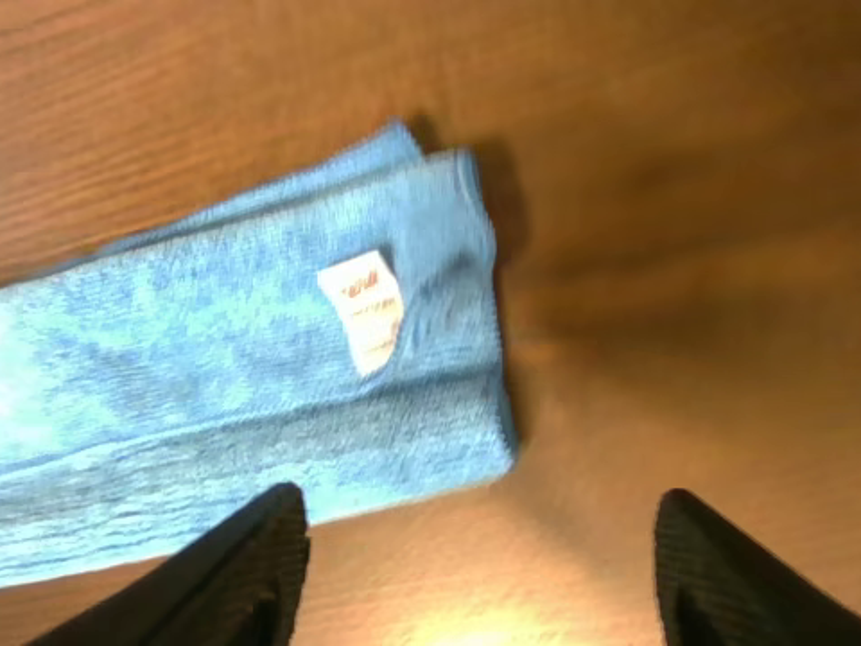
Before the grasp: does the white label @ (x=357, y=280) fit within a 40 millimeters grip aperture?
Yes
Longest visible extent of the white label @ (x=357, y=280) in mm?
33 millimeters
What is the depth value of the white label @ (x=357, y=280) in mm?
184 millimeters
